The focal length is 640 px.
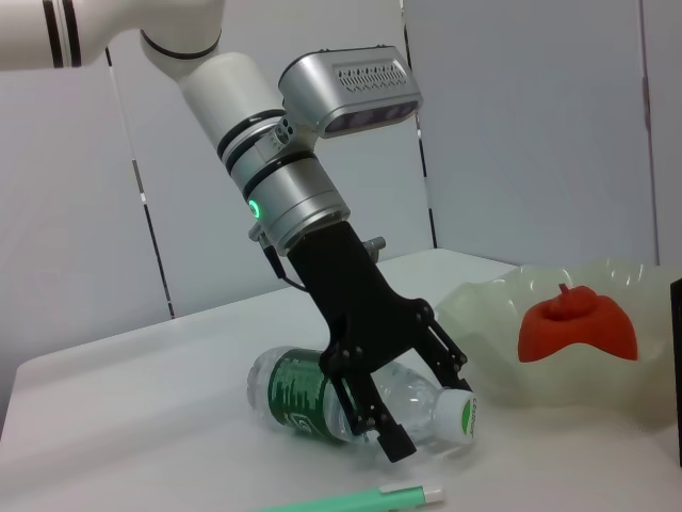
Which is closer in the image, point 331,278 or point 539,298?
point 331,278

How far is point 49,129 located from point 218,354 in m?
0.371

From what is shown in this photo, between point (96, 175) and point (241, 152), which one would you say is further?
point (96, 175)

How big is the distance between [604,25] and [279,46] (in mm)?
442

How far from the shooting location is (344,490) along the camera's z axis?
1.361 feet

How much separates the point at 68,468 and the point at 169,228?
0.434 metres

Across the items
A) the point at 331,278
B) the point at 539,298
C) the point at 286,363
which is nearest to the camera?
the point at 331,278

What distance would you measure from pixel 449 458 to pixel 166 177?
597 mm

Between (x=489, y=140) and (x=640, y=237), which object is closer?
(x=640, y=237)

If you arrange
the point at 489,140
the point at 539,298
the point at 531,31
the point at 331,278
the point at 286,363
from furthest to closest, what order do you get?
the point at 489,140, the point at 531,31, the point at 539,298, the point at 286,363, the point at 331,278

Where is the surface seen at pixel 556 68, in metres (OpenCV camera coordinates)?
(0.223, -0.201, 0.694)

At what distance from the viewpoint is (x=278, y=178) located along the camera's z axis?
16.21 inches

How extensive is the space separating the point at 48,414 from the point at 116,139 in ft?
1.236

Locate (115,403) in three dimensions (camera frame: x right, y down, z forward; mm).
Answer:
(-222, 140, 622)

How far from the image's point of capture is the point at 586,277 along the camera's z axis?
22.57 inches

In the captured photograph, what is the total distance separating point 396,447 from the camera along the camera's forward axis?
386 mm

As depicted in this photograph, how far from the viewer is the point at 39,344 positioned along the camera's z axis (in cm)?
84.9

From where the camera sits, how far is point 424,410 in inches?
16.60

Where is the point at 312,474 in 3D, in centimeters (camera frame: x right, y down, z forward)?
(-2.4, 14.7, 44.0)

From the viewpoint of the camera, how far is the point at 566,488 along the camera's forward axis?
0.379 meters

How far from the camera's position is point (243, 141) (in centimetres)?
42.1

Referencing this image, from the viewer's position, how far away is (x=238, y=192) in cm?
91.3

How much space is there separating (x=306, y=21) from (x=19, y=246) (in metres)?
0.483
